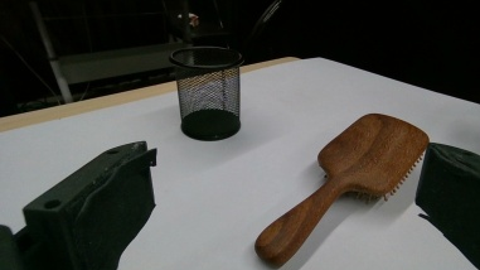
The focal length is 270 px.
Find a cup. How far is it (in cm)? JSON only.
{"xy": [211, 76], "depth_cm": 31.0}
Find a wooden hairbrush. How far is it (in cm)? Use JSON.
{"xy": [368, 160], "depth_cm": 26.8}
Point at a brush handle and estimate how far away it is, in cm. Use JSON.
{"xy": [281, 239], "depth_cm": 21.0}
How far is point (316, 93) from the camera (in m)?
0.51
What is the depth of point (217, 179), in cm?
29.4
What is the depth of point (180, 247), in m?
0.22
